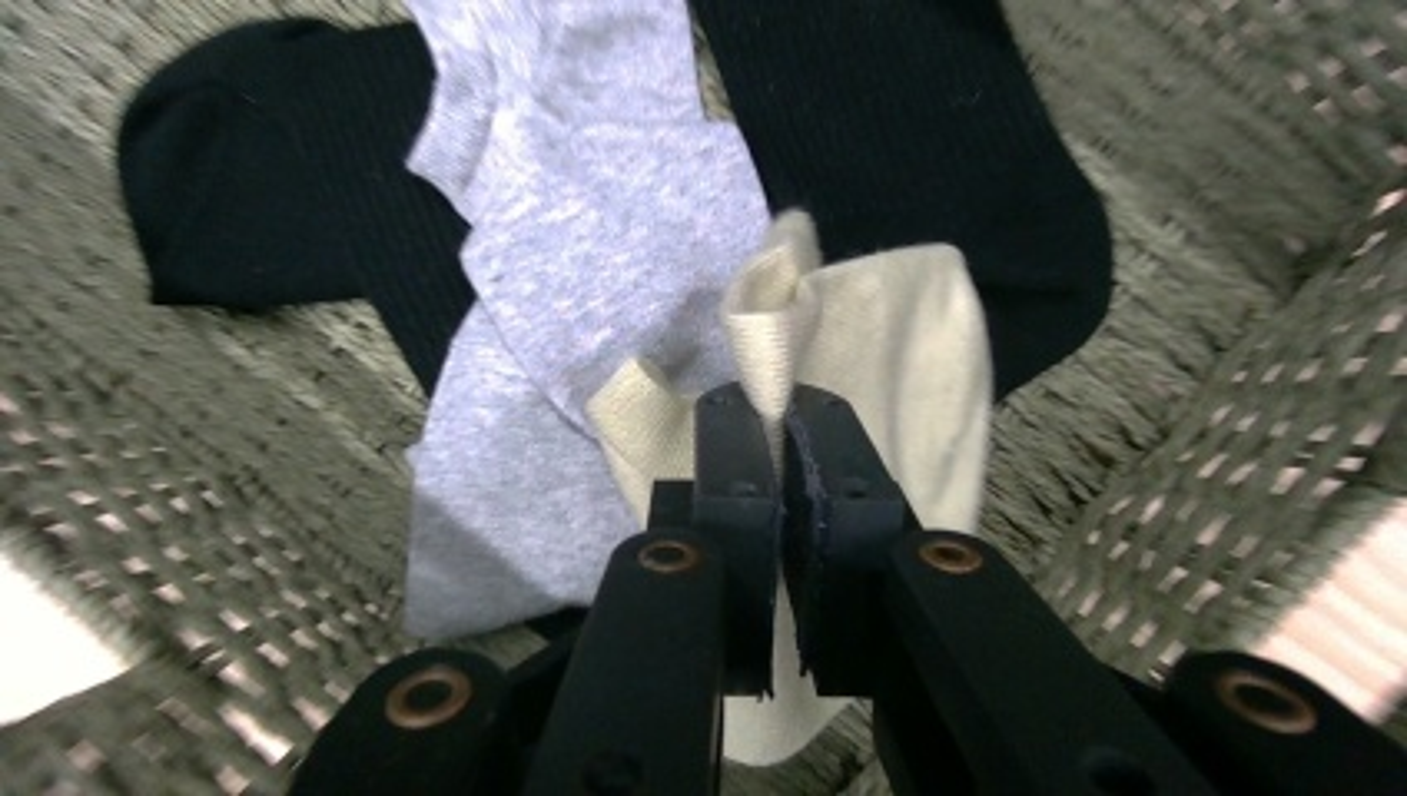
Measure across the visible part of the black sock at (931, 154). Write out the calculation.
Real size: about 6.4 cm
Edge pixels: (815, 215), (1039, 100)
Apparent size = sqrt((1039 - 815)^2 + (215 - 100)^2) = 252 px
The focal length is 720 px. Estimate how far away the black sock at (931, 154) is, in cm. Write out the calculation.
Distance = focal length * real size / apparent size = 720 * 6.4 / 252 = 18.3 cm
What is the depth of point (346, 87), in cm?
17.9
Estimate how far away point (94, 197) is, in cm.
19.8
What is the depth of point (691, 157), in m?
0.178
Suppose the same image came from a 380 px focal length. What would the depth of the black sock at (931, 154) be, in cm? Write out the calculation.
Distance = focal length * real size / apparent size = 380 * 6.4 / 252 = 9.7 cm
